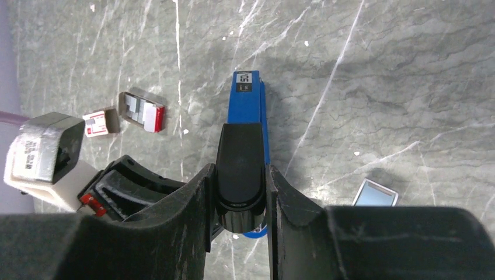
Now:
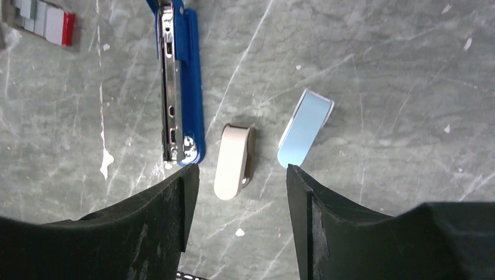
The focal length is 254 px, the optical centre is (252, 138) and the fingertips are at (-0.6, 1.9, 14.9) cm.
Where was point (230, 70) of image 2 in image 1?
[289, 154]
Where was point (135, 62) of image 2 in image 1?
[207, 144]
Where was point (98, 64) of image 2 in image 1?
[179, 145]
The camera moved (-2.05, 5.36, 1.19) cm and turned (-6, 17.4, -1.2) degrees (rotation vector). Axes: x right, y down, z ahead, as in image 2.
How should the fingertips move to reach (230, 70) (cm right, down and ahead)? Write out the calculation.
Match in image 1: (289, 154)
Lens distortion: small
Corrected for the turn = (289, 154) rotated by (6, -17.4, 1.2) degrees = (211, 127)
Parallax in y = 127 − 70 = 57 px
Pixels from centre = 127 − 138 = -11 px
Depth = (focal length × move down − pixels from centre × move ahead) ÷ parallax = (254 × 5.36 − (-11) × 1.19) ÷ 57 = (1361.44 − (-13.09)) ÷ 57 = 1374.53 ÷ 57 = 24.1 cm
Right of the camera = (x − centre x) × depth ÷ focal length = (230 − 252) × 24.1 ÷ 254 = -2.1 cm
Down from the camera = (y − centre y) × depth ÷ focal length = (70 − 138) × 24.1 ÷ 254 = -6.5 cm
From the fingertips = (right, down, depth) − fingertips = (-2.1, -6.5, 24.1) − (-0.6, 1.9, 14.9) = (-1.5, -8.4, 9.2) cm
Would the fingertips close on that exact spot? no
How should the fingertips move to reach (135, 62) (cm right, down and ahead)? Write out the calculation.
Match in image 1: (207, 144)
Lens distortion: small
Corrected for the turn = (207, 144) rotated by (6, -17.4, 1.2) degrees = (120, 114)
Parallax in y = 114 − 62 = 52 px
Pixels from centre = 114 − 138 = -24 px
Depth = (focal length × move down − pixels from centre × move ahead) ÷ parallax = (254 × 5.36 − (-24) × 1.19) ÷ 52 = (1361.44 − (-28.56)) ÷ 52 = 1390 ÷ 52 = 26.7 cm
Right of the camera ≈ -12.4 cm
Down from the camera ≈ -8.1 cm
From the fingertips = (right, down, depth) − fingertips = (-12.4, -8.1, 26.7) − (-0.6, 1.9, 14.9) = (-11.8, -10.0, 11.8) cm
Would the fingertips close on that exact spot? no
